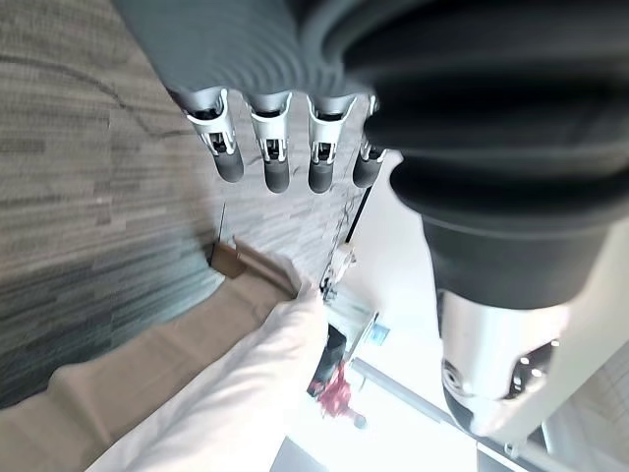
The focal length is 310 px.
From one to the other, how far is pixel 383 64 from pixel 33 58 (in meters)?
0.67

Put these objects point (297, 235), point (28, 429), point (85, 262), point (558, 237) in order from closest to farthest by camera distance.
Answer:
point (558, 237) < point (28, 429) < point (85, 262) < point (297, 235)

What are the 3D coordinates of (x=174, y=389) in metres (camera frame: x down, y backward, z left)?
(0.250, -0.558, 0.266)

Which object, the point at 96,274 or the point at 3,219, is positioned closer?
the point at 3,219

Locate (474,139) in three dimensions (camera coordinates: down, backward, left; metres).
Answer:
(-0.022, -0.061, -0.030)

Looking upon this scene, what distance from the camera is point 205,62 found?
0.268 ft

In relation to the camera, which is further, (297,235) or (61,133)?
(297,235)

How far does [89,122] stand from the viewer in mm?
579

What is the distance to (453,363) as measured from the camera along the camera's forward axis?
14.6cm

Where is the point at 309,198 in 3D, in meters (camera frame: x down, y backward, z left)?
(-0.276, -1.545, 0.059)

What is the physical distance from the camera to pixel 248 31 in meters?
0.07

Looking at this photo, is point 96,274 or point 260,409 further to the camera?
point 96,274

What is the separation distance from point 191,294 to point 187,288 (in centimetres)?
4.2

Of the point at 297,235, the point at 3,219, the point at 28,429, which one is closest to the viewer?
the point at 28,429

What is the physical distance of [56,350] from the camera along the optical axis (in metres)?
0.74

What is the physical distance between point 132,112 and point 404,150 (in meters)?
0.74

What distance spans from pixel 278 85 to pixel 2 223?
2.341 feet

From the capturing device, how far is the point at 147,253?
83.8 cm

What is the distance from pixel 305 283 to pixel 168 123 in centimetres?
55.3

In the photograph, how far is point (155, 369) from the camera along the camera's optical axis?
22.88 inches

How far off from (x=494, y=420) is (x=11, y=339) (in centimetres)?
88.9

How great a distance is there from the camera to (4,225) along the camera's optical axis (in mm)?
542

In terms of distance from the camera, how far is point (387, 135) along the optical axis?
0.07 metres
